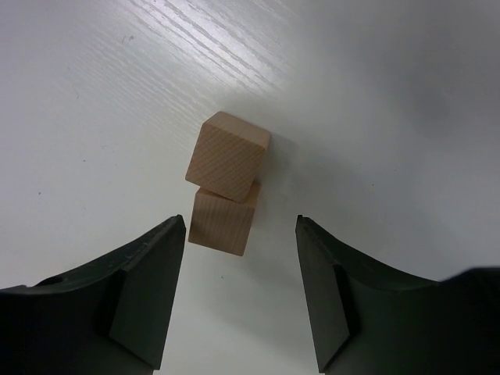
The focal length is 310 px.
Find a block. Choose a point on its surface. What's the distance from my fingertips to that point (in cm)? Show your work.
Where the fingertips would meet: pixel (239, 226), depth: about 14.9 cm
Block: pixel (231, 144), depth: about 13.4 cm
Ahead = object depth - fingertip depth = 13.4 - 14.9 = -1.5 cm
Right of the fingertips: about -0.3 cm
Down from the fingertips: about -3.7 cm
Straight-line distance = sqrt(ahead^2 + right^2 + down^2) = sqrt((-1.5)^2 + (-0.3)^2 + (-3.7)^2) = 4.0 cm
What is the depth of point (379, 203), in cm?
16.5
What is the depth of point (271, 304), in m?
0.205
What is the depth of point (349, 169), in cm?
15.9
